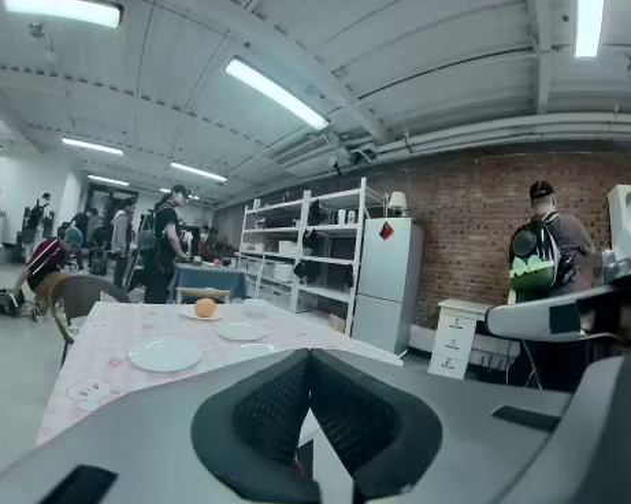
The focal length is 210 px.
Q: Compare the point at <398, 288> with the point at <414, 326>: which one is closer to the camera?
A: point at <398, 288>
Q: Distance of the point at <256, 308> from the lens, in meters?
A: 0.76
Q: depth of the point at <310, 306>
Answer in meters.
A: 3.30
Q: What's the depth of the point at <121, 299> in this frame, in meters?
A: 1.08
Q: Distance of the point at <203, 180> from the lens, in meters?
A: 4.90
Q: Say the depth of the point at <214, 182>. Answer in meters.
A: 5.05
